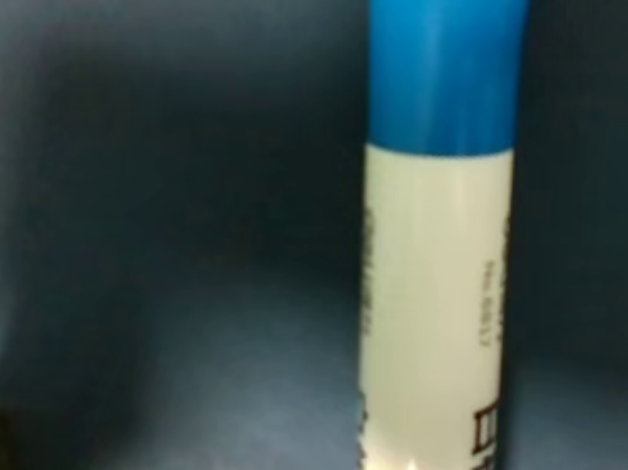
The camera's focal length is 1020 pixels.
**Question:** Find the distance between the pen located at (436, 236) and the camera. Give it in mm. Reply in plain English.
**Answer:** It's roughly 104 millimetres from the lens.

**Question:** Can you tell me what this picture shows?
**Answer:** A blurry close-up shows a white marker-like tube with a blue cap and dark printing against a dark background.

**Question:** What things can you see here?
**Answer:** A marker-like tube, a dark background

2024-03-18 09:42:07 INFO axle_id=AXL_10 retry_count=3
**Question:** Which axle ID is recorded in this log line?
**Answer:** AXL_10

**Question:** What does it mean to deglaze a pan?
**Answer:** Loosening browned bits with liquid

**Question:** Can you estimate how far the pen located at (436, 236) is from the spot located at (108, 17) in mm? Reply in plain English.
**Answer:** Around 45 millimetres.

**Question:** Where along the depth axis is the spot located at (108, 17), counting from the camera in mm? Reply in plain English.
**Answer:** The camera is 117 millimetres from the spot located at (108, 17).

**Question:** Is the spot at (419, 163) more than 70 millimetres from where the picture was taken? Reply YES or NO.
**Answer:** YES.

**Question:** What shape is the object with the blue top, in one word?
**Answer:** Cylindrical

